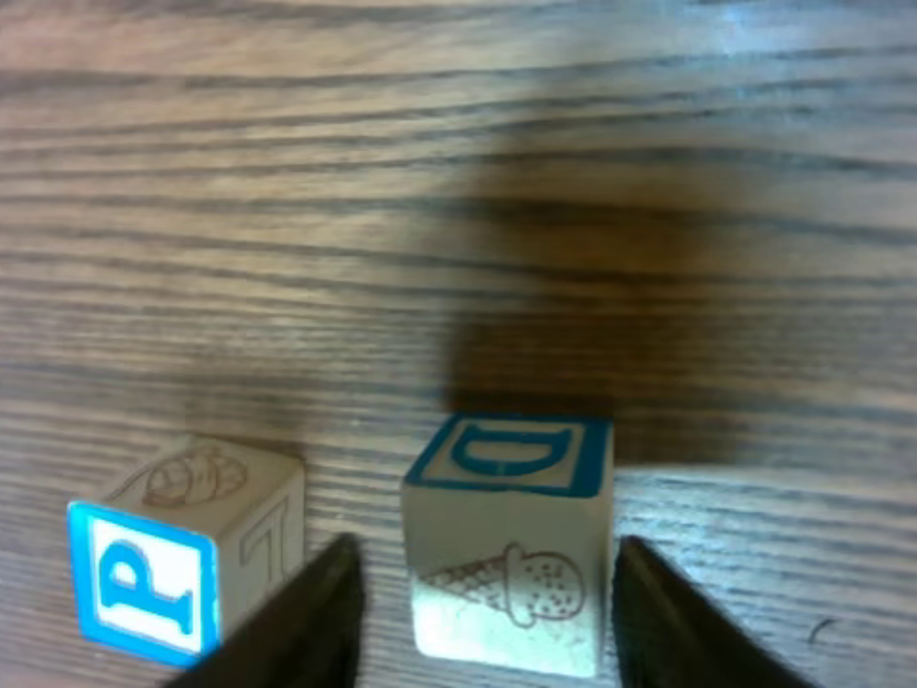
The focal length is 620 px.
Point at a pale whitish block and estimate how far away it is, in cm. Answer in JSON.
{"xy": [511, 478], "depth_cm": 9.1}
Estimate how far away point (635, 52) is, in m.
0.096
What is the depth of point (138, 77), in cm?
11.6
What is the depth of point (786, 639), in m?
0.115
